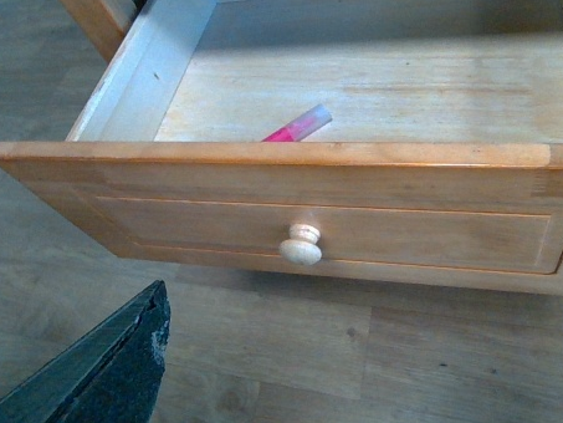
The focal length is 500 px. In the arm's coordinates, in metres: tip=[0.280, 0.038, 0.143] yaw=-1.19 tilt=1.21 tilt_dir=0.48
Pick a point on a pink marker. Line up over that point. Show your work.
Pink marker: at (296, 126)
Spot straight below the gripper: below the image
Offset right in the image ~ -0.071 m
Offset up in the image ~ 0.229 m
Image right, in the arm's axes = (cos(yaw), sin(yaw)) = (cos(-1.19), sin(-1.19)) = (0.372, -0.928)
Image up, in the arm's axes = (-sin(yaw), cos(yaw)) = (0.928, 0.372)
Move = offset right * image right + offset up * image up = -0.071 * (0.372, -0.928) + 0.229 * (0.928, 0.372) = (0.186, 0.151) m
New position = tip + move = (0.280, 0.038) + (0.186, 0.151) = (0.466, 0.189) m
Length of the move = sqrt(0.186**2 + 0.151**2) = 0.240 m
Lined up already (within 0.02 m)? 0.240 >= 0.02, so no
